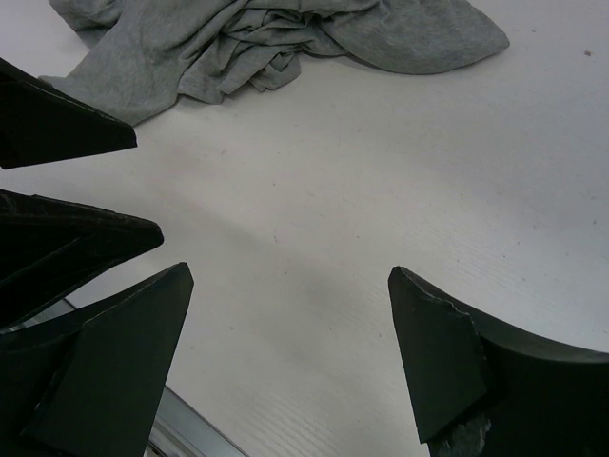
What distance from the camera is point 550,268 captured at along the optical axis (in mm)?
304

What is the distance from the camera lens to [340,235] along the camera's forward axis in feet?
1.104

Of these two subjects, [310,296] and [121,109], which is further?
[121,109]

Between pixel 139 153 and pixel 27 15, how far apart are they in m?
0.296

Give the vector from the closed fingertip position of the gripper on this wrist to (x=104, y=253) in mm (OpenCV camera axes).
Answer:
(-87, -7, 23)

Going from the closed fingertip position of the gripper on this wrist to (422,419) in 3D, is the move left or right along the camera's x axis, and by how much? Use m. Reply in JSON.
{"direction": "right", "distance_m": 0.042}

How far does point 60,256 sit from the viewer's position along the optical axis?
0.161m

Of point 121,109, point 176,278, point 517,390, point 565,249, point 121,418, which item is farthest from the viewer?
point 121,109

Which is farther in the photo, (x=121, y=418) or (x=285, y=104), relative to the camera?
(x=285, y=104)

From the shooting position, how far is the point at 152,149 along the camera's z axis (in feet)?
1.293

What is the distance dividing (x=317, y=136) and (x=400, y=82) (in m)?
0.104

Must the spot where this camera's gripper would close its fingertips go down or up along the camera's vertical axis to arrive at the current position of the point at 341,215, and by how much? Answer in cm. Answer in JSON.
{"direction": "up", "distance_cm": 3.3}

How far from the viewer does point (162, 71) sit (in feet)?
1.325

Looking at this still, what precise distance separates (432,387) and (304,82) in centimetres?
36.1

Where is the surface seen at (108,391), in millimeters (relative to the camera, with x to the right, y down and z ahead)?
(-47, 38, 88)

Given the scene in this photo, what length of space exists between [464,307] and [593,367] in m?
0.056

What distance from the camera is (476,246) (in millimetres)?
318

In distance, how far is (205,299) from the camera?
33.3cm

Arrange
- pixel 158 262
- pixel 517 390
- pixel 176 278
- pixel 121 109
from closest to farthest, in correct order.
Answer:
1. pixel 517 390
2. pixel 176 278
3. pixel 158 262
4. pixel 121 109

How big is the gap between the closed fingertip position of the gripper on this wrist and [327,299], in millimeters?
176

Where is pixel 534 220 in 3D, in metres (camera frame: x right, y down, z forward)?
(0.198, -0.012, 0.319)

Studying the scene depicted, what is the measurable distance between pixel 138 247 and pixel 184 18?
0.317 m

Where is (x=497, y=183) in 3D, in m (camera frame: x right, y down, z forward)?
(0.174, -0.046, 0.334)

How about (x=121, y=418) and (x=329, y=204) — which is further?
(x=329, y=204)

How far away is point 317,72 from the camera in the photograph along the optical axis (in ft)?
1.313

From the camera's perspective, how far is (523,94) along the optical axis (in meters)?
0.360

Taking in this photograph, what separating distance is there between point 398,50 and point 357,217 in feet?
0.559
